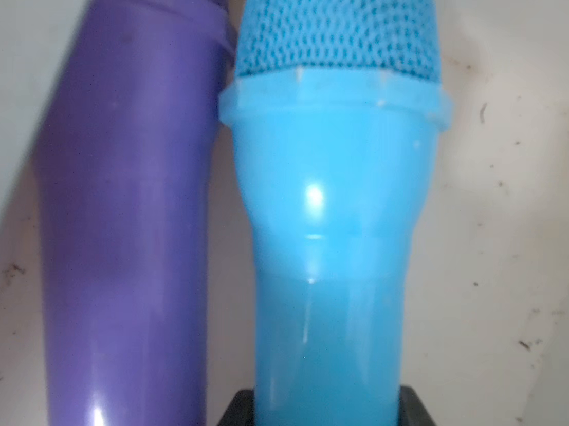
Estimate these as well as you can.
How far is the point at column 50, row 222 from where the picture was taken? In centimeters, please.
around 7.5 centimeters
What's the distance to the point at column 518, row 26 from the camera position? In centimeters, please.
around 7.2 centimeters
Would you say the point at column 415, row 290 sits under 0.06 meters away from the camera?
no
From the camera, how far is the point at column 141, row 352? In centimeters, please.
around 7.5 centimeters
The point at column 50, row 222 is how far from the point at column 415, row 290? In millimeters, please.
around 94 millimeters
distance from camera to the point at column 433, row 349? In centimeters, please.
around 10.2 centimeters
